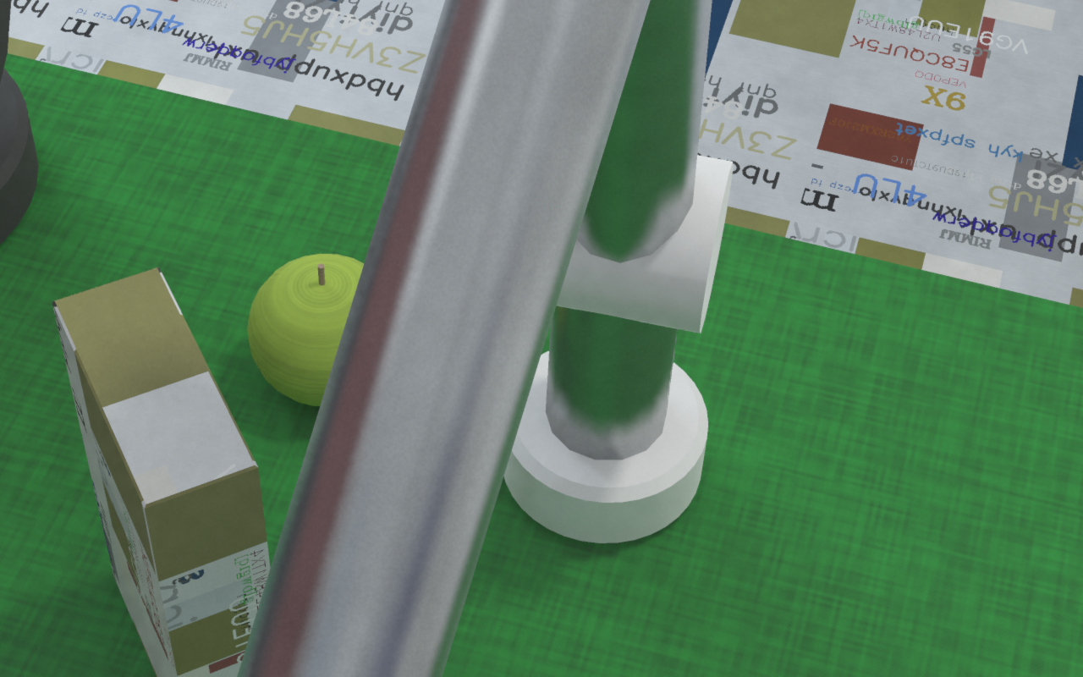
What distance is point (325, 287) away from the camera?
0.807 meters

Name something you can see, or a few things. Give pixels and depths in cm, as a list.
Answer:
- box [167, 476]: 62.0 cm

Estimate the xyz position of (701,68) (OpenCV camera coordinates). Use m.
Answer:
(0.047, -0.080, 0.614)

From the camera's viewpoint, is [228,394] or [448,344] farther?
[228,394]

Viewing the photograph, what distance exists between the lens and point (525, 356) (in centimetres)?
47.7

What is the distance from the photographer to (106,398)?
0.637 meters

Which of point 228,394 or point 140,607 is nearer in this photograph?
point 140,607

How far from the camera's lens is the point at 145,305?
662 mm

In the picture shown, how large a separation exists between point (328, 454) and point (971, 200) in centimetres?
140.1

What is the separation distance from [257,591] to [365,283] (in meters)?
0.221

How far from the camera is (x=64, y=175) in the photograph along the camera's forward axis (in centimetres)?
91.8

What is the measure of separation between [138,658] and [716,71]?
48.29 inches

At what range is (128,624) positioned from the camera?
0.772m

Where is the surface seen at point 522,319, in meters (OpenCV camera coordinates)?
(-0.004, -0.004, 0.473)

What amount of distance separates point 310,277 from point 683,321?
6.84 inches

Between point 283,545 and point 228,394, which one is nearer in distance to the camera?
point 283,545

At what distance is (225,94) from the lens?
6.081ft

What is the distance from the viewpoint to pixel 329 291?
806 mm
